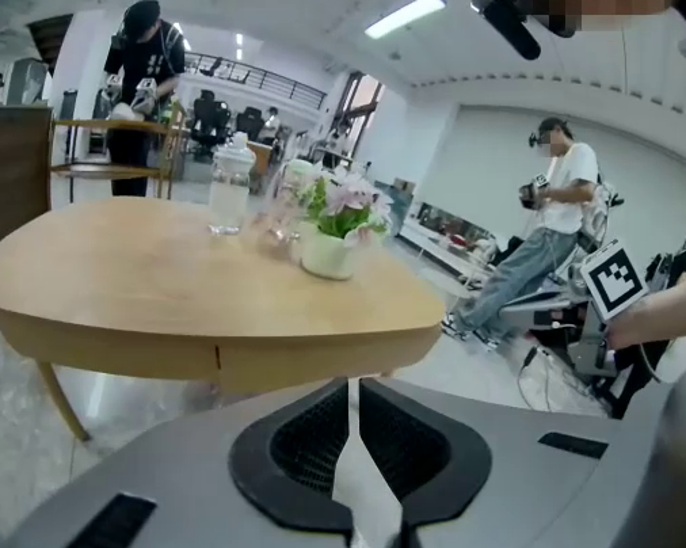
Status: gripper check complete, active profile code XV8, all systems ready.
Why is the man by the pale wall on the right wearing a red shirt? His shirt is white, not red.
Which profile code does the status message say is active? The active profile code is XV8.
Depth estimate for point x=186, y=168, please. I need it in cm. Somewhere near 248 cm.
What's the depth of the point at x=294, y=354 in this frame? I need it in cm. I'd say 24 cm.
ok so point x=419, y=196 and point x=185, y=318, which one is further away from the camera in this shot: Point x=419, y=196 lies farther out.
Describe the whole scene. This is a bright indoor workspace with a light wooden table holding a clear bottle and a potted plant with pale flowers. A person in dark clothes stands on the left and another in jeans stands on the right, both holding devices. A gripper is at the bottom of the view, and office chairs can be seen in the background.
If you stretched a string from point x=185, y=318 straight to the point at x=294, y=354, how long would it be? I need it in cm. approx 13 cm
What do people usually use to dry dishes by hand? A dish towel.
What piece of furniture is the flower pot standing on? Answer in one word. Table
